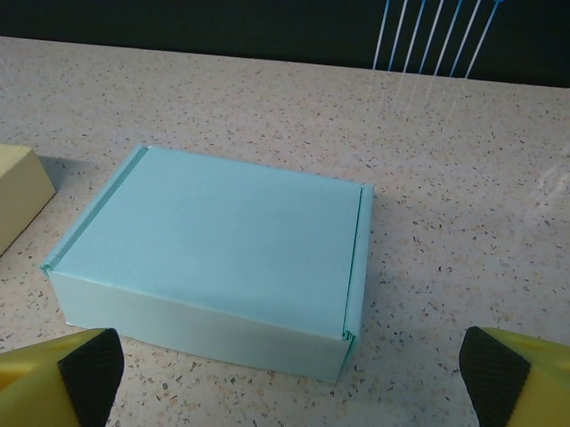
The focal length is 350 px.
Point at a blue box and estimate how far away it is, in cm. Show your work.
Pixel: (215, 258)
Opposite edges: (68, 232), (364, 286)
Span in the image = √((364 - 68)² + (286 - 232)²) = 301 px
Actual span ≈ 15.2 cm
Distance = focal length · actual span / span in the image = 350 · 15.2 / 301 = 17.7 cm
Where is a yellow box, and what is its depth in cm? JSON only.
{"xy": [18, 190], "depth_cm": 22.5}
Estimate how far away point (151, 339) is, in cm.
18.1
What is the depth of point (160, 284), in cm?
16.0
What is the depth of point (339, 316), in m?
0.15
